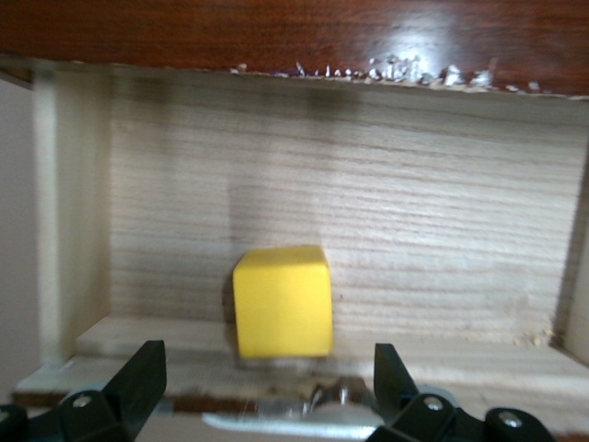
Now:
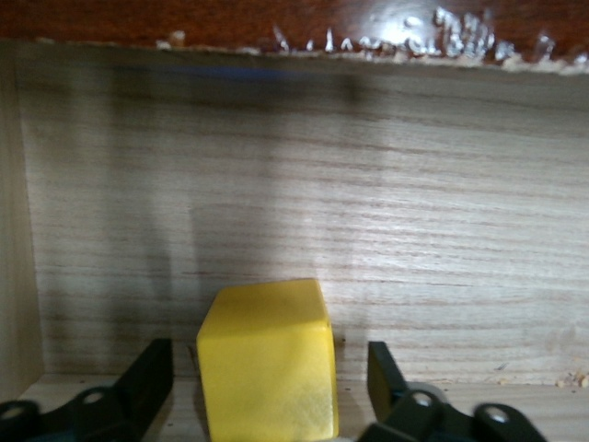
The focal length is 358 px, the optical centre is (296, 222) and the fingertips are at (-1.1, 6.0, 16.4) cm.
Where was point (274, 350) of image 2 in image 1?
[288, 283]
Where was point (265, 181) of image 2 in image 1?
[285, 169]
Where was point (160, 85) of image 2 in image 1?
[212, 97]
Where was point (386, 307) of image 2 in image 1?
[375, 271]
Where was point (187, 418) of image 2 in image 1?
[219, 343]
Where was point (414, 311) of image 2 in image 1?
[397, 276]
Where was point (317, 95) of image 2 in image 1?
[324, 106]
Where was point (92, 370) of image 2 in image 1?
[147, 311]
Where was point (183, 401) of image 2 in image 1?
[216, 335]
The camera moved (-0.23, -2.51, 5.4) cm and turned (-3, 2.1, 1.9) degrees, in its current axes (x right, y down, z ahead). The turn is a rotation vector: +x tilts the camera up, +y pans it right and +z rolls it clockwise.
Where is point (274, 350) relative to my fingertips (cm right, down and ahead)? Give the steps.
Match in image 1: (288, 283)
Lens distortion: small
With the camera's turn undone = (288, 283) rotated by (3, -2.1, -1.9) degrees = (277, 264)
Disparity in y = 264 - 350 = -86 px
Pixels from centre = 264 - 222 = 42 px
Depth = (focal length × move down - pixels from centre × move ahead) / disparity = (358 × (-2.51) - 42 × 5.4) / (-86) = (-898.58 - 226.8) / (-86) = -1125.38 / (-86) = 13.1 cm
Right of the camera = (x - centre x) × depth / focal length = (274 - 296) × 13.1 / 358 = -0.8 cm
Down from the camera = (y - centre y) × depth / focal length = (350 - 222) × 13.1 / 358 = 4.7 cm
Offset = (right, down, depth) - fingertips = (-0.8, 4.7, 13.1) - (-1.1, 6.0, 16.4) = (0.3, -1.3, -3.3) cm
Is that point where the fingertips would close? maybe
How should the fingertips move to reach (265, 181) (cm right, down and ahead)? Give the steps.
Match in image 1: (285, 169)
Lens distortion: small
With the camera's turn undone = (285, 169) rotated by (3, -2.1, -1.9) degrees = (270, 150)
Disparity in y = 150 - 181 = -31 px
Pixels from centre = 150 - 222 = -72 px
Depth = (focal length × move down - pixels from centre × move ahead) / disparity = (358 × (-2.51) - (-72) × 5.4) / (-31) = (-898.58 - (-388.8)) / (-31) = -509.78 / (-31) = 16.4 cm
Right of the camera = (x - centre x) × depth / focal length = (265 - 296) × 16.4 / 358 = -1.4 cm
Down from the camera = (y - centre y) × depth / focal length = (181 - 222) × 16.4 / 358 = -1.9 cm
Offset = (right, down, depth) - fingertips = (-1.4, -1.9, 16.4) - (-1.1, 6.0, 16.4) = (-0.3, -7.9, 0.0) cm
Is that point where the fingertips would close? no
